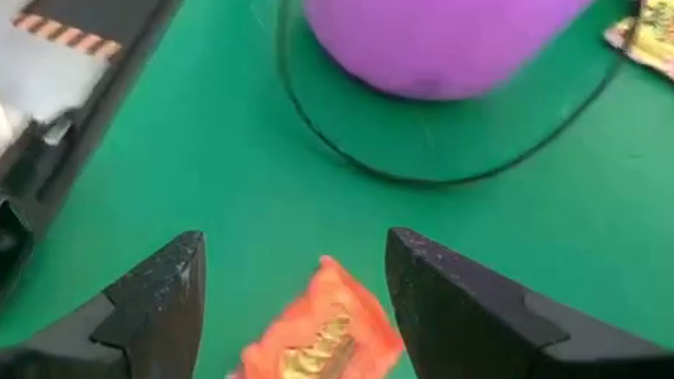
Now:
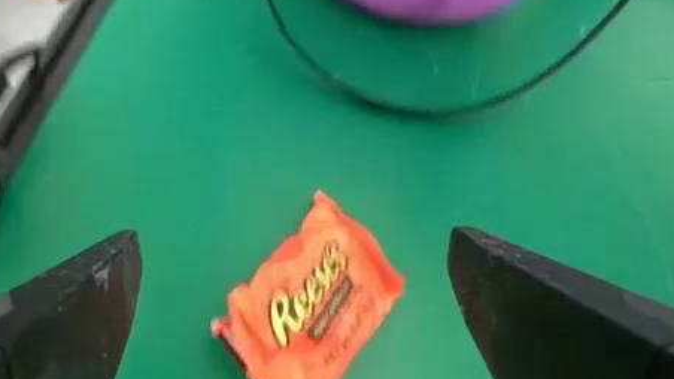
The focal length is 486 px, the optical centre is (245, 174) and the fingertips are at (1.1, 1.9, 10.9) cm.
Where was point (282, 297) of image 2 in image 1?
[292, 353]
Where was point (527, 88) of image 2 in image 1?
[516, 163]
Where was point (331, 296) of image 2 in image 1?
[338, 352]
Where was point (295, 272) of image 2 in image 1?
[304, 330]
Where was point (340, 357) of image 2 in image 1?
out of view
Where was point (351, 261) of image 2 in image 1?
[355, 321]
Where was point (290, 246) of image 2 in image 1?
[299, 306]
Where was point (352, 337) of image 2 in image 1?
out of view
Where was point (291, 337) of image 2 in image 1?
out of view
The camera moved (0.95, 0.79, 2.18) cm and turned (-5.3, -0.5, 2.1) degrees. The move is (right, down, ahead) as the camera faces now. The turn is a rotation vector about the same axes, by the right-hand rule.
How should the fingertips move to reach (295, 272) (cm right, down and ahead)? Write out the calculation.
Match in image 1: (304, 330)
Lens distortion: small
Without the rotation = (304, 330) rotated by (5.3, 0.5, -2.1) degrees = (312, 280)
Shift in x = 312 − 295 = 17 px
Pixels from centre = 312 − 245 = 67 px
Depth = (focal length × move right − pixels from centre × move ahead) / shift = (486 × 0.95 − 67 × 2.18) / 17 = (461.7 − 146.06) / 17 = 315.64 / 17 = 18.6 cm
Right of the camera = (x − centre x) × depth / focal length = (295 − 245) × 18.6 / 486 = 1.9 cm
Down from the camera = (y − centre y) × depth / focal length = (272 − 174) × 18.6 / 486 = 3.8 cm
From the fingertips = (right, down, depth) − fingertips = (1.9, 3.8, 18.6) − (1.1, 1.9, 10.9) = (0.8, 1.9, 7.7) cm
Between the fingers? no
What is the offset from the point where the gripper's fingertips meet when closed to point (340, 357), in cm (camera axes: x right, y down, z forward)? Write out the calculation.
Match in image 1: out of view, so can't triangulate
Estimated depth ≈ 17.6 cm
Right of the camera = (x − centre x) × depth / focal length = (340 − 245) × 17.6 / 486 = 3.4 cm
Down from the camera = (y − centre y) × depth / focal length = (357 − 174) × 17.6 / 486 = 6.6 cm
From the fingertips = (right, down, depth) − fingertips = (3.4, 6.6, 17.6) − (1.1, 1.9, 10.9) = (2.3, 4.7, 6.7) cm
Between the fingers? no
